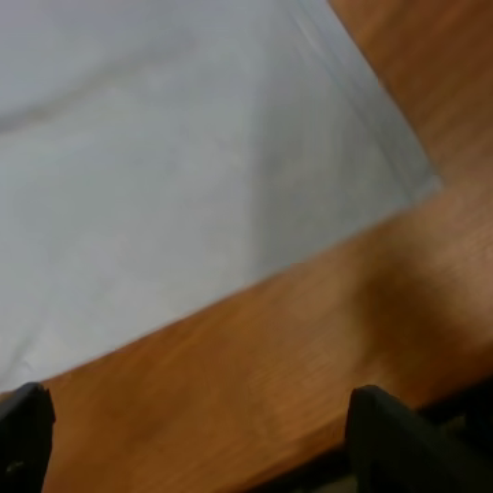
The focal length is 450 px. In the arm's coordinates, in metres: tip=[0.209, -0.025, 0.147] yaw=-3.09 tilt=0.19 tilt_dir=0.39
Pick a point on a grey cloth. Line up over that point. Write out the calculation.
Grey cloth: pixel (110, 152)
Going straight down, the gripper lands at: (256, 169)
Offset right in the picture ~ -0.081 m
Offset up in the picture ~ 0.004 m
Picture right, in the arm's axes = (cos(yaw), sin(yaw)) = (cos(-3.09), sin(-3.09)) = (-0.999, -0.052)
Picture up, in the arm's axes = (-sin(yaw), cos(yaw)) = (0.052, -0.999)
Move = offset right * picture right + offset up * picture up = -0.081 * (-0.999, -0.052) + 0.004 * (0.052, -0.999) = (0.081, 0.000) m
New position = tip + move = (0.209, -0.025) + (0.081, 0.000) = (0.290, -0.025) m
Distance to move = sqrt(0.081**2 + 0.000**2) = 0.081 m
Lined up to begin with (within 0.02 m)? 0.081 >= 0.02, so no
